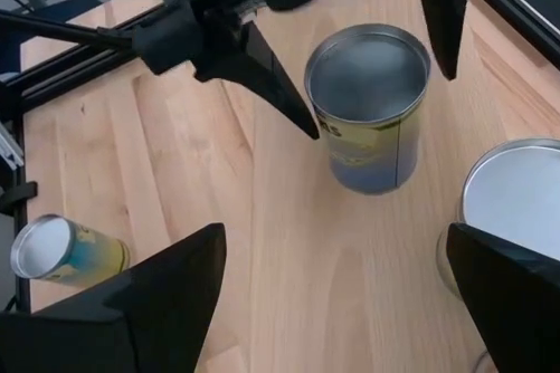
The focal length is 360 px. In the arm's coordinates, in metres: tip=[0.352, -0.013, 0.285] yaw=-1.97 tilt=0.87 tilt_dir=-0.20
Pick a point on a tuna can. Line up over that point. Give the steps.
Tuna can: at (550, 198)
Where the gripper would land: (375, 305)
Offset right in the picture ≈ 0.083 m
Offset up in the picture ≈ 0.030 m
Picture right, in the arm's axes = (cos(yaw), sin(yaw)) = (cos(-1.97), sin(-1.97)) = (-0.389, -0.921)
Picture up, in the arm's axes = (-sin(yaw), cos(yaw)) = (0.921, -0.389)
Move = offset right × picture right + offset up × picture up = 0.083 × (-0.389, -0.921) + 0.030 × (0.921, -0.389) = (-0.005, -0.088) m
Goal = tip + move = (0.352, -0.013) + (-0.005, -0.088) = (0.347, -0.101) m
Distance to move = √((-0.005)² + (-0.088)²) = 0.088 m
Lined up before moving (within 0.02 m)? 0.088 ≥ 0.02, so no
